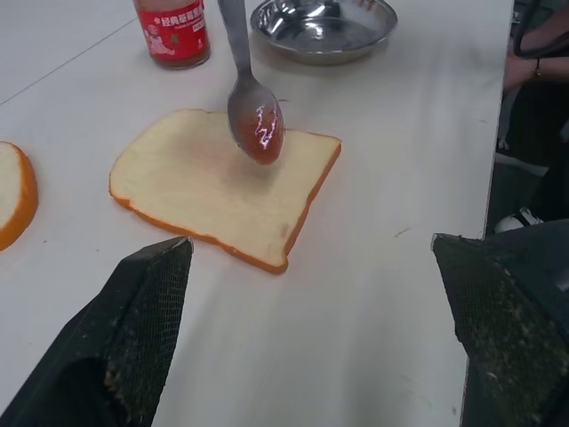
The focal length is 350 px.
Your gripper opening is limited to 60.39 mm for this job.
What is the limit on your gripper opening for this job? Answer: Your gripper opening is limited to 60.39 mm.
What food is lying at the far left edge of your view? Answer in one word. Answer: Bread
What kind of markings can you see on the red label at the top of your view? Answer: The red label has white writing and small pictures on it.
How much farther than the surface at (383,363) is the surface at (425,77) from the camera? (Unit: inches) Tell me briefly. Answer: The surface at (425,77) is farther from the camera than the surface at (383,363) by 5.9 inches.
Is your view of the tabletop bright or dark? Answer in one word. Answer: Bright
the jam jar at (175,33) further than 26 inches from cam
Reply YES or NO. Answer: NO.
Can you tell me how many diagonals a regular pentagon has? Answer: A regular pentagon has five diagonals.
